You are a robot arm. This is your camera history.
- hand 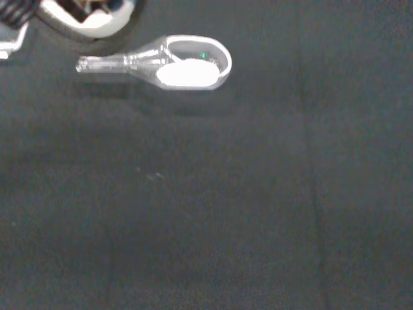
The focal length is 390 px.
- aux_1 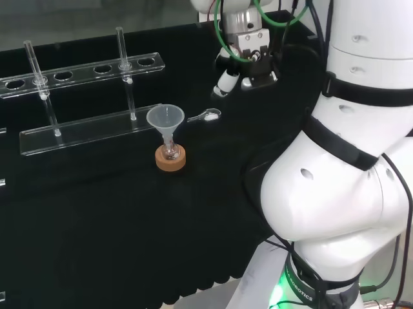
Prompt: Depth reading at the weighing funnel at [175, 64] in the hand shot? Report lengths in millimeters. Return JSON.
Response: {"answer_mm": 273}

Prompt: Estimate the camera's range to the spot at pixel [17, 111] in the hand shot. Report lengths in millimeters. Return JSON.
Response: {"answer_mm": 272}

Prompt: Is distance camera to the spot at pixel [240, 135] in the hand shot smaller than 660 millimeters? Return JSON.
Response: {"answer": true}

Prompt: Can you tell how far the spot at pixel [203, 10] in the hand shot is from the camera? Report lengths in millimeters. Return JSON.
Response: {"answer_mm": 319}

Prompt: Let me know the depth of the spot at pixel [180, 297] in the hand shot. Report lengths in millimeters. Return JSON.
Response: {"answer_mm": 218}

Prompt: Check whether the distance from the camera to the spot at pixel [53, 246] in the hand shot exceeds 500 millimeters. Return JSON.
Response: {"answer": false}

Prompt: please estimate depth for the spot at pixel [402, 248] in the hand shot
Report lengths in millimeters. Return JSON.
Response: {"answer_mm": 233}

